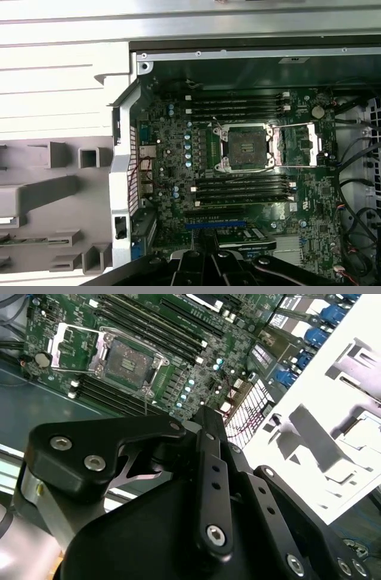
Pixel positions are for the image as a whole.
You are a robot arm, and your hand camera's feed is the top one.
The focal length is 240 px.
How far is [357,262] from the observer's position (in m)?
0.36

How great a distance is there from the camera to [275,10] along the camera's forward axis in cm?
38.8

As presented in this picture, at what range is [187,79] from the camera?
30.4 centimetres

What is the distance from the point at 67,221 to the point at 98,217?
0.05m

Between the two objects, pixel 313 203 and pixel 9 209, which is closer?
pixel 9 209

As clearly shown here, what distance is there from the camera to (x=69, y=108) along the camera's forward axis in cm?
37.8

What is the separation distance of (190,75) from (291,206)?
0.821 ft

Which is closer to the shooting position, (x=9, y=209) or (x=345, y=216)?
(x=9, y=209)

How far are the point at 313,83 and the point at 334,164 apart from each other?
130 millimetres

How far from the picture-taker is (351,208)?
1.250 ft

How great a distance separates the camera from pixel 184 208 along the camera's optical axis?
0.36 meters

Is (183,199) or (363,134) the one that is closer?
(183,199)

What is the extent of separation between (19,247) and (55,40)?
1.097 feet

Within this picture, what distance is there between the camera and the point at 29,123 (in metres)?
0.38

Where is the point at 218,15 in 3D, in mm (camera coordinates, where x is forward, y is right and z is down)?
(386, 48, -216)

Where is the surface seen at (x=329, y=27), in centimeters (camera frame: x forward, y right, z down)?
(38.7, 23.2, -19.6)

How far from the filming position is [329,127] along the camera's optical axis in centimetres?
37.0
